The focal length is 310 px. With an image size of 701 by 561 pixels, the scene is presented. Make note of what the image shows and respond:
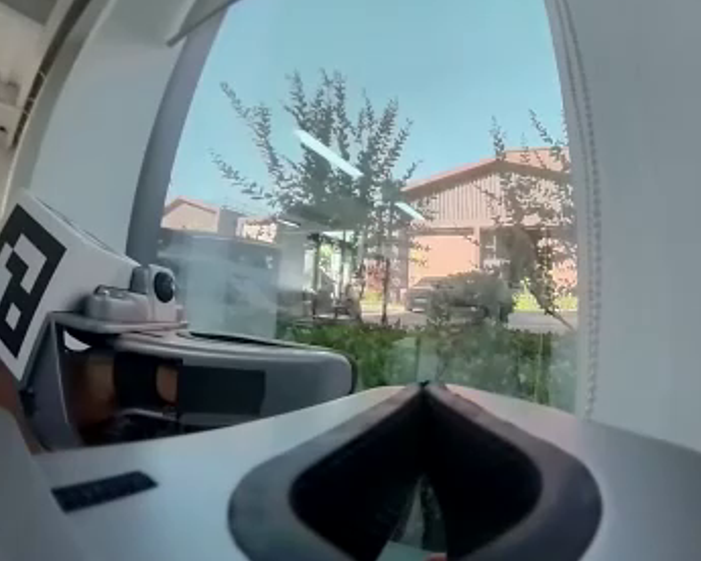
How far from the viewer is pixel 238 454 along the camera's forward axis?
0.07 m

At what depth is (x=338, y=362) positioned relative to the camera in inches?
5.40

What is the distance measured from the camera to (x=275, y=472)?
6.1cm

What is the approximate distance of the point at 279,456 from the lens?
0.07 metres

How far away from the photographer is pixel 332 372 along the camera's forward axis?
13.6cm

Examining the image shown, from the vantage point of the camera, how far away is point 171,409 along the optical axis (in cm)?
11.9

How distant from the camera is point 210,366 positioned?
0.394 feet

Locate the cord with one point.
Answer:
(592, 196)
